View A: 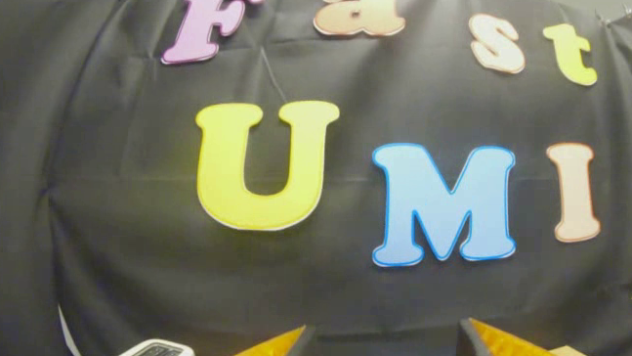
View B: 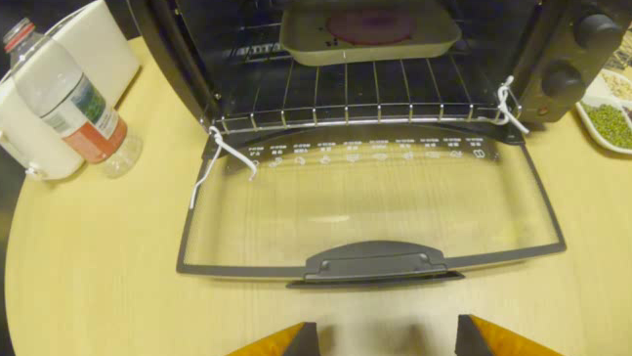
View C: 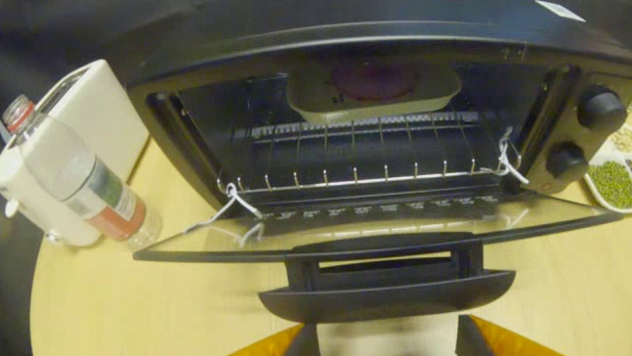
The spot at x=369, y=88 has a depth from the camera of 27.7 centimeters.
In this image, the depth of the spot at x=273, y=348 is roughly 11.7 centimeters.
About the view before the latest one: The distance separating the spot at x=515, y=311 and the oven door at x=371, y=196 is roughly 14.6 centimeters.
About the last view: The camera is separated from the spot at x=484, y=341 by 9.8 centimeters.
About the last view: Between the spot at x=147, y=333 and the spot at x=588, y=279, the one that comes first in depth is the spot at x=588, y=279.
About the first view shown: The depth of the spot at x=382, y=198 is 70.2 centimeters.
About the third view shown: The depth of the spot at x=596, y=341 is 13.8 centimeters.
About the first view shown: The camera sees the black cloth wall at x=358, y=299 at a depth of 67.2 centimeters.
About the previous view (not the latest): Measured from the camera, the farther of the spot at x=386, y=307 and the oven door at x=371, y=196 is the oven door at x=371, y=196.
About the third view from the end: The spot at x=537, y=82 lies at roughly 70.0 centimeters from the camera.
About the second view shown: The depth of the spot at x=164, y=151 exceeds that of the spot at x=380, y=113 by 7.6 centimeters.
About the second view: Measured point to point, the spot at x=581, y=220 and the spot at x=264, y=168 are 27.6 centimeters apart.
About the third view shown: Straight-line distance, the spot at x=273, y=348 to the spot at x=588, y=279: 25.4 centimeters.
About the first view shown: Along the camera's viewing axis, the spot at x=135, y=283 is 70.1 centimeters out.
